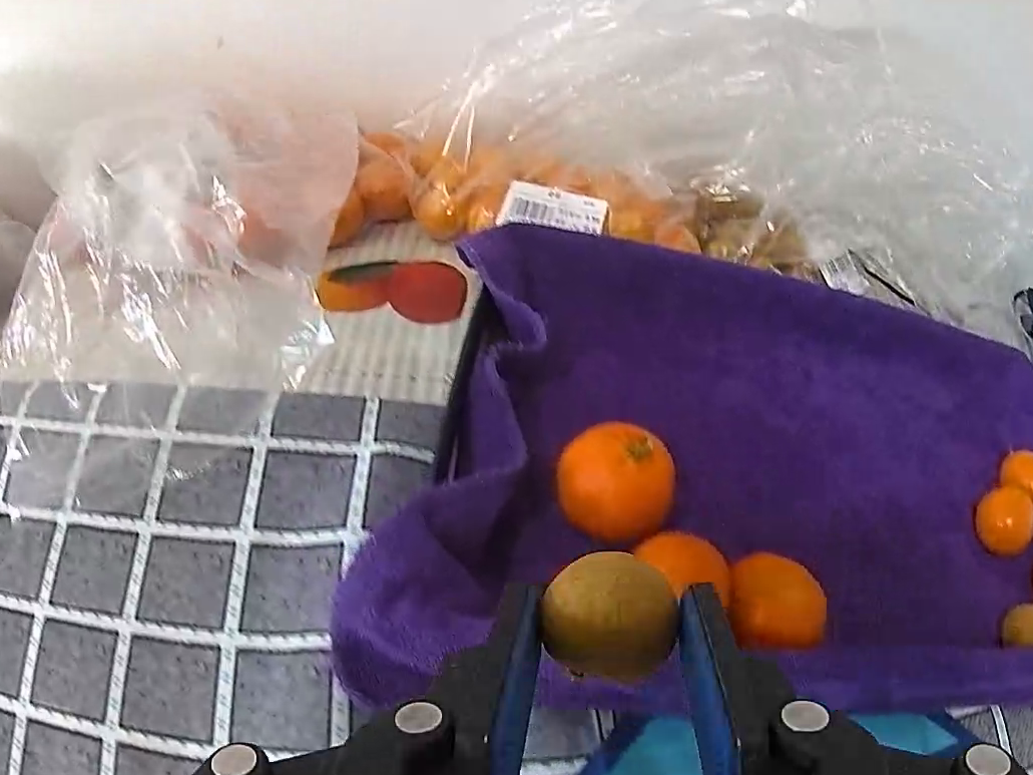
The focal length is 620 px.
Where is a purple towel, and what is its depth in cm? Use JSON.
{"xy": [778, 389], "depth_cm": 29.5}
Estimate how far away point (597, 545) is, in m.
0.215
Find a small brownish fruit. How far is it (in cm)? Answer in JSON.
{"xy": [1027, 626], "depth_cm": 21.3}
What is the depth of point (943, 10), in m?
0.314
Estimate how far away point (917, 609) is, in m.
0.228
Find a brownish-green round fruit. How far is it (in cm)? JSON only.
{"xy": [607, 615], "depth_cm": 10.7}
